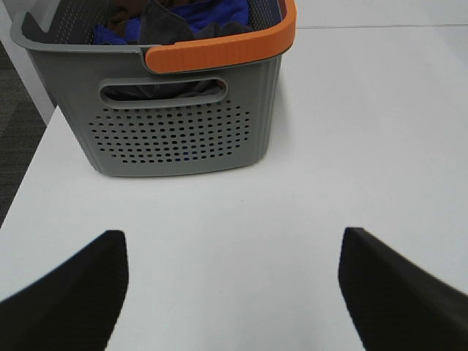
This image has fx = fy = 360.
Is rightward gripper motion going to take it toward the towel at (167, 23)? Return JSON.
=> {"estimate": false}
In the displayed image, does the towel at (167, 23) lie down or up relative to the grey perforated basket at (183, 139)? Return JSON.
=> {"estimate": "up"}
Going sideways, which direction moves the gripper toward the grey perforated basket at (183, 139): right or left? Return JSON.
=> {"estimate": "left"}
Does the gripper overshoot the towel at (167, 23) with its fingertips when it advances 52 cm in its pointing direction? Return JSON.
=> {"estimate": true}
